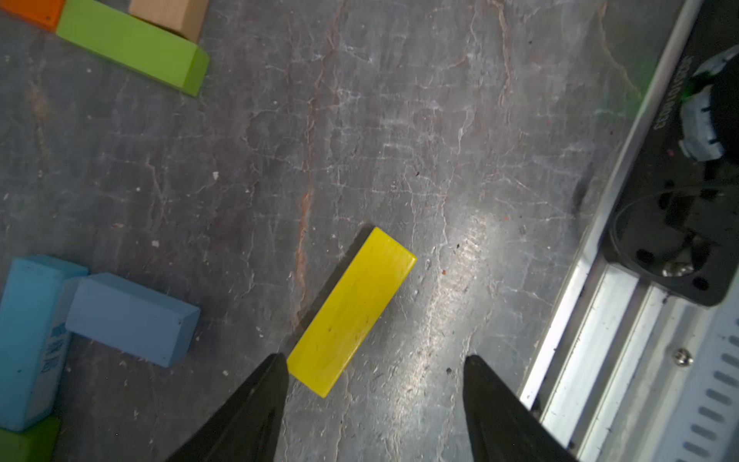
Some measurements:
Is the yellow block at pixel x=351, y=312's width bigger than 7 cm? No.
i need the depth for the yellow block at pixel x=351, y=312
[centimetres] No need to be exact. 14
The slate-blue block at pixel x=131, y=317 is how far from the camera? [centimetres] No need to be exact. 14
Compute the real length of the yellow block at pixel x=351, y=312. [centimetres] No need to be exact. 9
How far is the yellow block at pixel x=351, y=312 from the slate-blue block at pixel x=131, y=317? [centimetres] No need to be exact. 12
